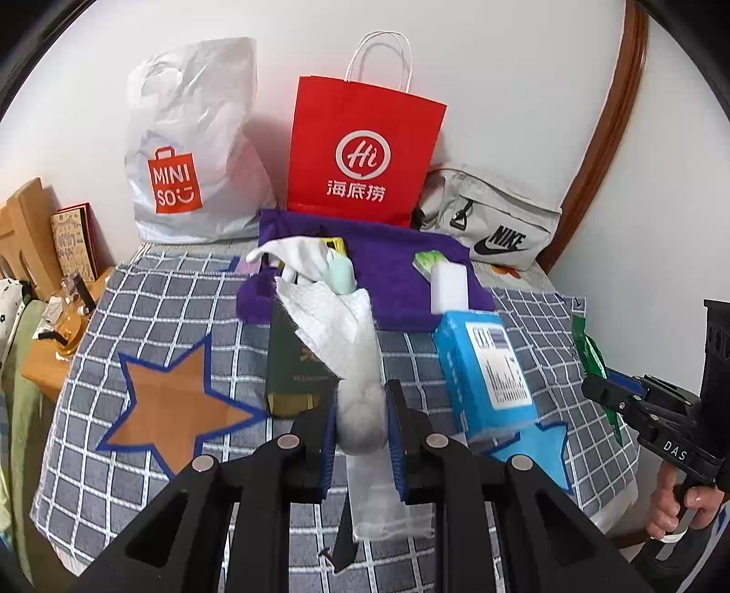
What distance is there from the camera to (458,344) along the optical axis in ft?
1.000

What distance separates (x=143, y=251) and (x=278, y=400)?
0.377 m

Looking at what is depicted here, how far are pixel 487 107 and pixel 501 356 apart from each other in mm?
501

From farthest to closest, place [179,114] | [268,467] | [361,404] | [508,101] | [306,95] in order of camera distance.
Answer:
[508,101]
[306,95]
[179,114]
[361,404]
[268,467]

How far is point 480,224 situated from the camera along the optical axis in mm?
480

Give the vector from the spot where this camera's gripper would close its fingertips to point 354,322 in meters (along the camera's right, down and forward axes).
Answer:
(-0.003, -0.032, -0.001)

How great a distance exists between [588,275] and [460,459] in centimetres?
78.3

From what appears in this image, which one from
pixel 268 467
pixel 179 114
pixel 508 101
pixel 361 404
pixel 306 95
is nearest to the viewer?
pixel 268 467

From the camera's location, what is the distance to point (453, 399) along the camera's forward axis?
30.7 centimetres

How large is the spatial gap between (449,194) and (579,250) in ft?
1.532

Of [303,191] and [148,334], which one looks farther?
[303,191]

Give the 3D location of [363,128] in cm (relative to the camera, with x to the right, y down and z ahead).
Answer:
(0.5, -28.0, 35.0)

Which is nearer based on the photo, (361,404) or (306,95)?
(361,404)

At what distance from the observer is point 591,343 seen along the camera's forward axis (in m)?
0.152

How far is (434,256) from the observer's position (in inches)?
17.89

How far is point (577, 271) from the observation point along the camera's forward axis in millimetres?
605

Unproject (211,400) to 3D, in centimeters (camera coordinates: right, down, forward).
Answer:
(-15.5, 8.6, 25.2)

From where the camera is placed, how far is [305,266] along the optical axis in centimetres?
34.0

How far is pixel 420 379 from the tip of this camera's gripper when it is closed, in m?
0.213

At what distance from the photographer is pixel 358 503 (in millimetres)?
219

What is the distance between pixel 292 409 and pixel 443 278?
0.883 feet

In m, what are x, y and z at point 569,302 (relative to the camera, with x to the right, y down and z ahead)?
(0.504, -0.035, 0.538)

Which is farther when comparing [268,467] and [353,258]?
[353,258]

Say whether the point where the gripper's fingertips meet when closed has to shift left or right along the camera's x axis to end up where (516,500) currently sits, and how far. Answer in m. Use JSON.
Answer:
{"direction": "right", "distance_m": 0.038}

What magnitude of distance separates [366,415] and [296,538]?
18.6 centimetres

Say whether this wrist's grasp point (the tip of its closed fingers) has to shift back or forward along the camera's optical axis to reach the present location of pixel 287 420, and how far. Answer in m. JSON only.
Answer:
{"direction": "forward", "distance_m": 0.131}

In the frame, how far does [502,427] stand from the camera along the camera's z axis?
9.58 inches
